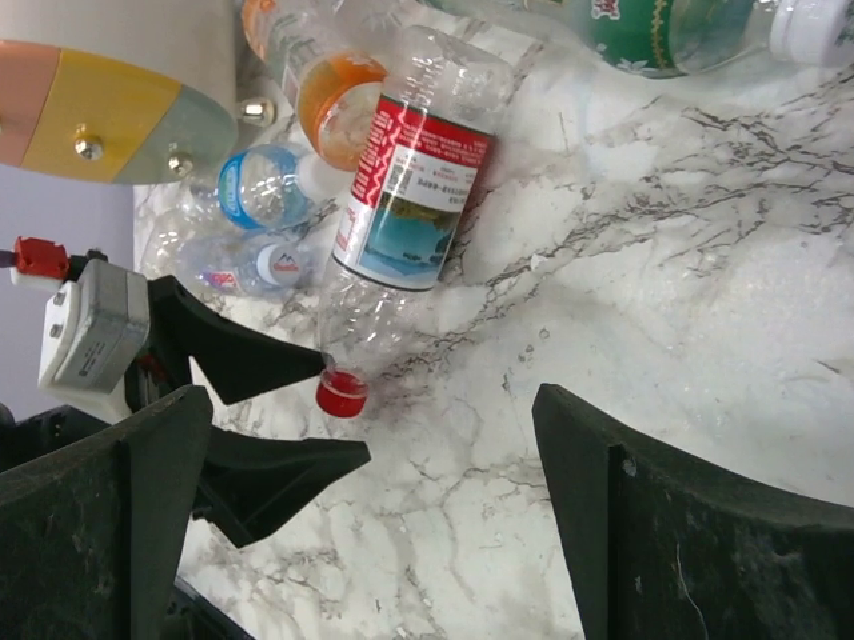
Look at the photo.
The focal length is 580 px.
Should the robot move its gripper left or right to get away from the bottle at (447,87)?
left
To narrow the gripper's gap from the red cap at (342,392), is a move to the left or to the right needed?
left
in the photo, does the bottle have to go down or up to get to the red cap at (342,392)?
down
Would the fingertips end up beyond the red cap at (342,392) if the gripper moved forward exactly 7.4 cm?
No
